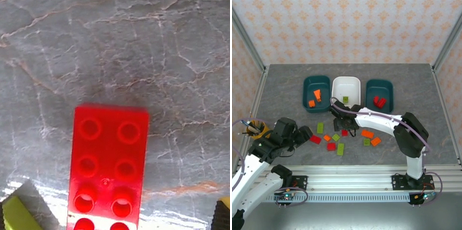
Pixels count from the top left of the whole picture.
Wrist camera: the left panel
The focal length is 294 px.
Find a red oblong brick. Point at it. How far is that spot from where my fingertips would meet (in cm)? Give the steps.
Where the fingertips would meet: pixel (107, 210), depth: about 9.3 cm
Red oblong brick: pixel (109, 177), depth: about 12.5 cm
Ahead = object depth - fingertip depth = 12.5 - 9.3 = 3.2 cm
Right of the fingertips: about 0.1 cm
Down from the fingertips: about -0.2 cm
Total distance = sqrt(ahead^2 + right^2 + down^2) = sqrt(3.2^2 + 0.1^2 + (-0.2)^2) = 3.2 cm
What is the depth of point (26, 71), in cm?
14.4
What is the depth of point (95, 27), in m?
0.139
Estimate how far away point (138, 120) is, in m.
0.122
